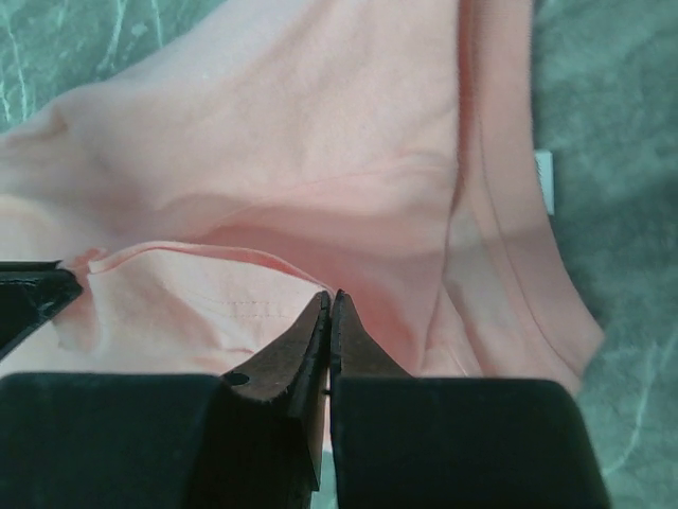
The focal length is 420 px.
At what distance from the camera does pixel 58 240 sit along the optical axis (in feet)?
0.79

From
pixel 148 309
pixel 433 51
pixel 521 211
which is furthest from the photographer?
pixel 148 309

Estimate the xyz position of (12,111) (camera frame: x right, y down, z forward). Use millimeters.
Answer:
(-196, -82, 240)

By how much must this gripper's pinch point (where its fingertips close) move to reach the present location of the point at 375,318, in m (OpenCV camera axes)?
(0.018, 0.011, 0.035)

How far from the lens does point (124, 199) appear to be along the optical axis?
0.22 metres

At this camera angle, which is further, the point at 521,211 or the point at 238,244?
the point at 238,244

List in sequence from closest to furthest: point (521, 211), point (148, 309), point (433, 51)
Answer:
1. point (433, 51)
2. point (521, 211)
3. point (148, 309)

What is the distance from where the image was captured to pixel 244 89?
16.7 centimetres

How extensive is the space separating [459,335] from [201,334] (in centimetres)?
12.1

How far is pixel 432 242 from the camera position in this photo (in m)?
0.18

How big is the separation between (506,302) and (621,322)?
0.05m

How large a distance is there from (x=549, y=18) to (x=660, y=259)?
0.10 meters

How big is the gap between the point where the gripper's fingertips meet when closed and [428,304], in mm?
51

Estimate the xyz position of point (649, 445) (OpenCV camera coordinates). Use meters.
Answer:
(0.131, 0.084, 0.179)

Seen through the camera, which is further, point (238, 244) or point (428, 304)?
point (238, 244)

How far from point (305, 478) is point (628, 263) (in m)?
0.16

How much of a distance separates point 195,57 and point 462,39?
107mm

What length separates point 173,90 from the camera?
0.576ft

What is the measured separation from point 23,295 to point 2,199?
0.325 feet

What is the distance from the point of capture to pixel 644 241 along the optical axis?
160 mm

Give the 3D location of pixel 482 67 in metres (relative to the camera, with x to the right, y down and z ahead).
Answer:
(0.051, -0.069, 0.155)

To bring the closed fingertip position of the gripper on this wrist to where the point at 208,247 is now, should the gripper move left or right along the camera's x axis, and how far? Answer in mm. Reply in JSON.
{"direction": "left", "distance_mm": 53}

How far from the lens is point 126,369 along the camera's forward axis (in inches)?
8.93

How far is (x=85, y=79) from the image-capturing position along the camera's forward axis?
22.0 centimetres

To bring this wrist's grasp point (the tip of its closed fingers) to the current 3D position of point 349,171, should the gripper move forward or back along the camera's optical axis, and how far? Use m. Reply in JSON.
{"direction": "forward", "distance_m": 0.024}

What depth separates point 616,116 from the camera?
15.3cm

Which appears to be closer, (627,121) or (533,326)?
(627,121)
